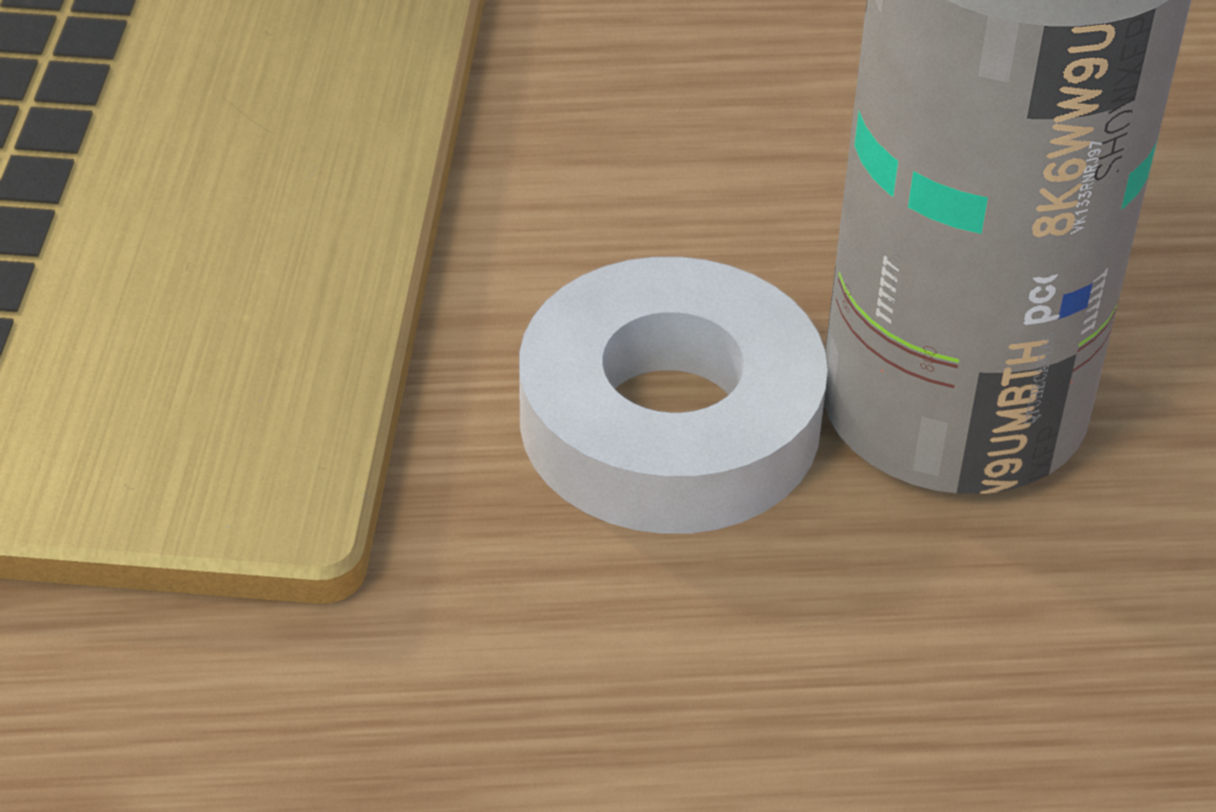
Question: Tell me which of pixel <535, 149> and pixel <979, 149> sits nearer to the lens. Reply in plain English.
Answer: Pixel <979, 149> is closest.

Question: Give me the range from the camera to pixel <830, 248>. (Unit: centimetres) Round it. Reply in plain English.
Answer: Somewhere near 58 centimeters.

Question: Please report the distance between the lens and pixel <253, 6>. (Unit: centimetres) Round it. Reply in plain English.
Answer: Depth: 62 centimeters.

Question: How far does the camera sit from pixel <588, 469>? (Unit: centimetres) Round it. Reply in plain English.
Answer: Pixel <588, 469> sits about 50 centimeters away.

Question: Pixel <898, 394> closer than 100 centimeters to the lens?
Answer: Yes

